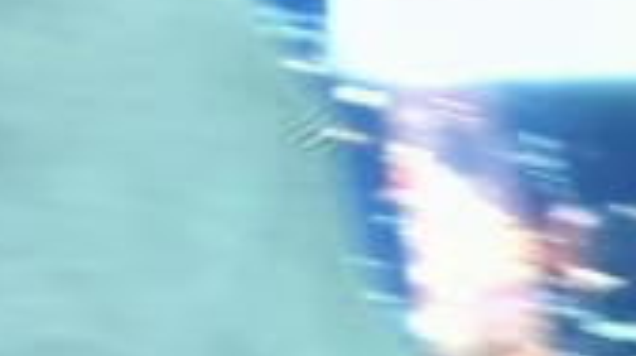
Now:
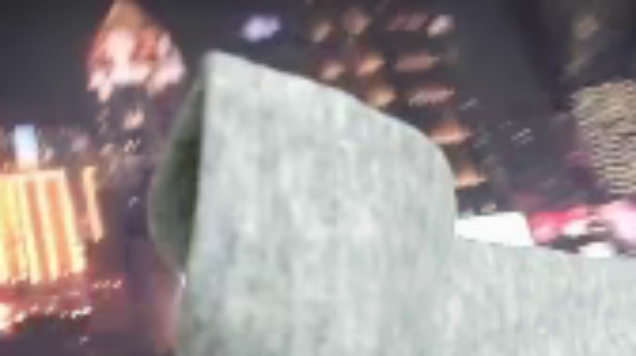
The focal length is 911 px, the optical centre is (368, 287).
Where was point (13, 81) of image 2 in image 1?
out of view
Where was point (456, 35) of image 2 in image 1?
out of view
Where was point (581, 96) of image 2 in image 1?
out of view
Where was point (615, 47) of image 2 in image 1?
out of view
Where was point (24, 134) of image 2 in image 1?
out of view
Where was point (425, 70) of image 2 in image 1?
out of view
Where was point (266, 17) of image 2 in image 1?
out of view
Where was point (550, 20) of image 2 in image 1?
out of view
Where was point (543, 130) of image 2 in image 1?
out of view
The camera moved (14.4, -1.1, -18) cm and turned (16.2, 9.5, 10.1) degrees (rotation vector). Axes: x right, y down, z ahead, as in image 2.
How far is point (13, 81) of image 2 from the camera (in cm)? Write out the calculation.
Same point in image 1: out of view, so can't triangulate
Estimated depth ≈ 61.8 cm
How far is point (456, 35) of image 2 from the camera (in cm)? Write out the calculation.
Same point in image 1: out of view, so can't triangulate
Estimated depth ≈ 66.2 cm
